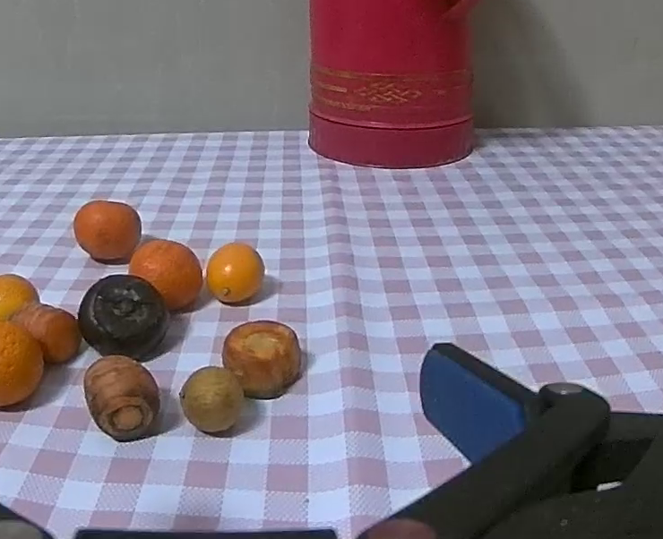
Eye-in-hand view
how far away is pixel x=452, y=151 from the camera in this shot
Answer: 56.5 cm
How much distance separates the camera from pixel x=629, y=284?
Answer: 36.9 cm
If you measured from the camera, would pixel x=34, y=244 or pixel x=131, y=70 be closer?
Answer: pixel x=34, y=244
Work out which of pixel x=106, y=393 and pixel x=340, y=337 is closer to the camera.
Answer: pixel x=106, y=393
Let me check the distance from pixel x=133, y=126 to pixel x=629, y=284.
Answer: 52.1 cm
